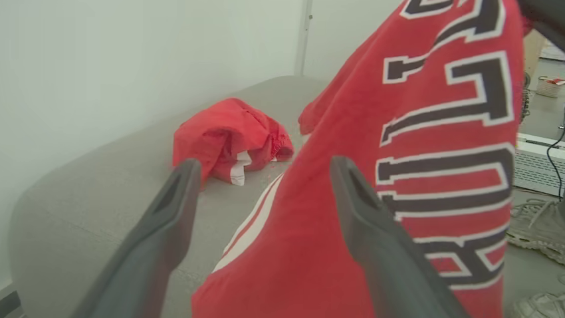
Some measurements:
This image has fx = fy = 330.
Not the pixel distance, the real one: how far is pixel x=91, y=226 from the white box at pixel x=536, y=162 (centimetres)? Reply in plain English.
The straight-line distance between pixel x=91, y=226 and the white box at pixel x=536, y=162 is 140cm.

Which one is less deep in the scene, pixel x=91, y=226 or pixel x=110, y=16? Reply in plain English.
Weighing pixel x=91, y=226 against pixel x=110, y=16 for camera distance, the nearer is pixel x=91, y=226.

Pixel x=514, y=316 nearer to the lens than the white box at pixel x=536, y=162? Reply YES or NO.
YES

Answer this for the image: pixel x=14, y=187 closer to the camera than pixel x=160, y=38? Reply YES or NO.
YES

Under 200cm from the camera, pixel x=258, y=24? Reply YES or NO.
YES

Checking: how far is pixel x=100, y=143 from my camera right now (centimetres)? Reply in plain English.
Pixel x=100, y=143 is at a depth of 76cm.

